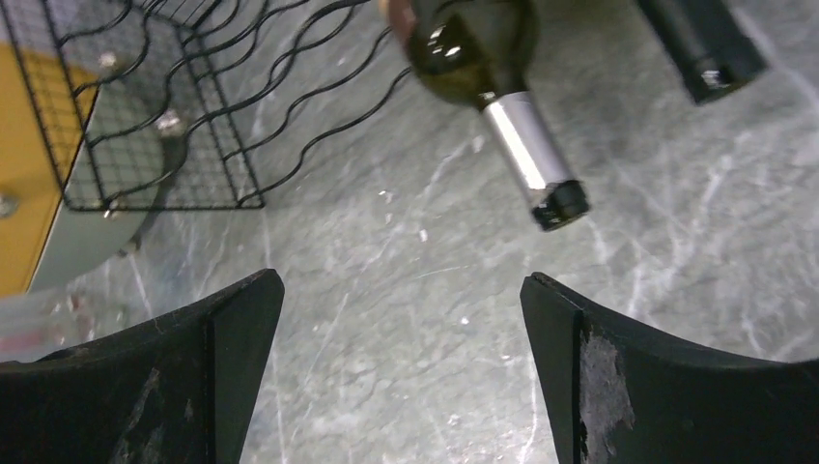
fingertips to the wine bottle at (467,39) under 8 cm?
No.
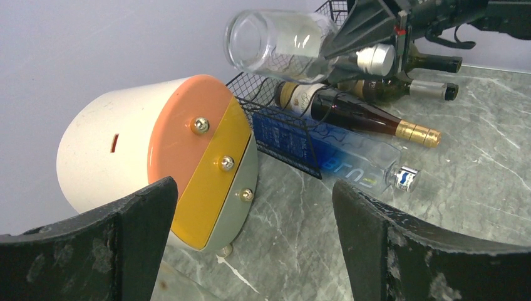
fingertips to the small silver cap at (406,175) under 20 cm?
No.
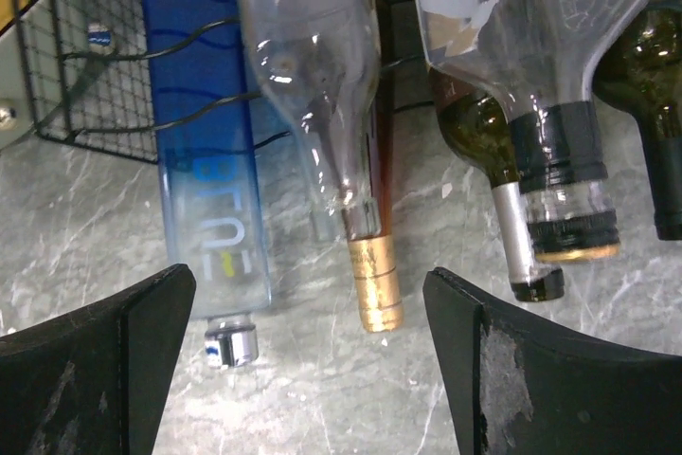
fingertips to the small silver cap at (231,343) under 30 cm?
Yes.
